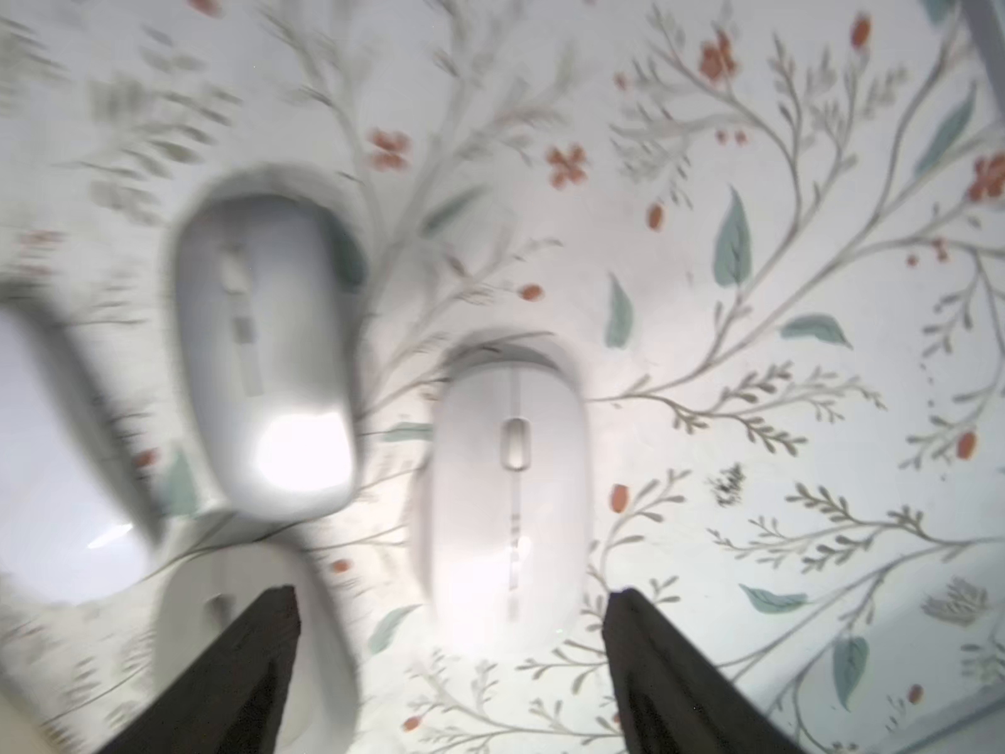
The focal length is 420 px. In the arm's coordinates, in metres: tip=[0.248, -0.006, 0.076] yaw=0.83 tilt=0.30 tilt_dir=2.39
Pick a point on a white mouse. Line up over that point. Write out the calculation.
White mouse: pixel (508, 516)
Where the gripper would land: (463, 504)
Gap right in the picture ~ 0.015 m
Gap up in the picture ~ -0.004 m
Picture right, in the arm's axes = (cos(yaw), sin(yaw)) = (cos(0.83), sin(0.83)) = (0.675, 0.738)
Picture up, in the arm's axes = (-sin(yaw), cos(yaw)) = (-0.738, 0.675)
Move = gap right * picture right + gap up * picture up = 0.015 * (0.675, 0.738) + (-0.004) * (-0.738, 0.675) = (0.013, 0.008) m
Goal = tip + move = (0.248, -0.006) + (0.013, 0.008) = (0.261, 0.002) m
Distance to move = sqrt(0.013**2 + 0.008**2) = 0.015 m
Lined up to begin with (within 0.02 m)? 0.015 < 0.02, so yes
